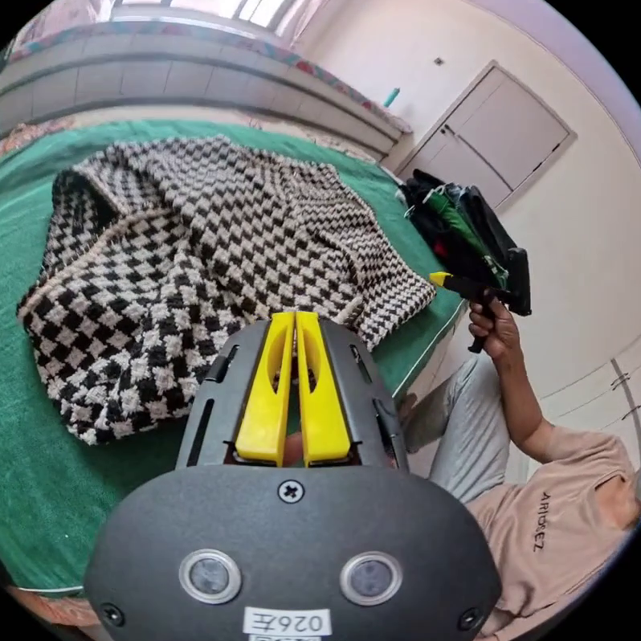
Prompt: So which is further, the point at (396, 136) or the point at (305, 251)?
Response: the point at (396, 136)

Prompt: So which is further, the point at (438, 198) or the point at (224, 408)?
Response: the point at (438, 198)

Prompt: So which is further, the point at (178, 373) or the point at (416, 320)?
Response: the point at (416, 320)

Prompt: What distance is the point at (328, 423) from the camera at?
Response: about 7.1 centimeters

